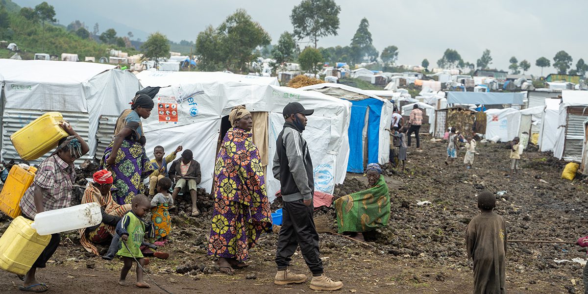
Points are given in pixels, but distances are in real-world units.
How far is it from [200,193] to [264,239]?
1959 millimetres

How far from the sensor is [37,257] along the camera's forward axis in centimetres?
408

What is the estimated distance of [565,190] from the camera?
45.2 feet

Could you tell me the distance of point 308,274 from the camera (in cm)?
543

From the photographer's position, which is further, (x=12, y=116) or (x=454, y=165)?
(x=454, y=165)

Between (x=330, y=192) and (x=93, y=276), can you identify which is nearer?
(x=93, y=276)

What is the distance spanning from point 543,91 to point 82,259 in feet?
117

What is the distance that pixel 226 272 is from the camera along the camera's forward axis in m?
5.37

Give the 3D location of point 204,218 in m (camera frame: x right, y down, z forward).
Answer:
(-1.33, 1.06, 8.02)

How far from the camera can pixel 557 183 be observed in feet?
49.5

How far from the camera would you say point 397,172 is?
48.6 feet

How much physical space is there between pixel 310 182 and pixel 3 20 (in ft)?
137

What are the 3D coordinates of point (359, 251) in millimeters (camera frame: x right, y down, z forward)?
(811, 1292, 6703)

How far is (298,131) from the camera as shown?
16.1ft

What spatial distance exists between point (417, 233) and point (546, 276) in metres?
2.11

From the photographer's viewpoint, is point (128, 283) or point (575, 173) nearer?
point (128, 283)

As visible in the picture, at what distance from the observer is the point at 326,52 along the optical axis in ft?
261

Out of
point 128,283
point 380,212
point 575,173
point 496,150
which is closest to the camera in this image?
point 128,283

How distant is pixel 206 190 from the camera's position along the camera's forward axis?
888cm

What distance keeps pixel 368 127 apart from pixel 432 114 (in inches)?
904

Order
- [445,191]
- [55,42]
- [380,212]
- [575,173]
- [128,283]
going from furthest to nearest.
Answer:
[55,42] → [575,173] → [445,191] → [380,212] → [128,283]

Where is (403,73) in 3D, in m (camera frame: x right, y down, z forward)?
(15.62, -10.45, 77.06)

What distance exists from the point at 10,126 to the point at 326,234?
6.00m
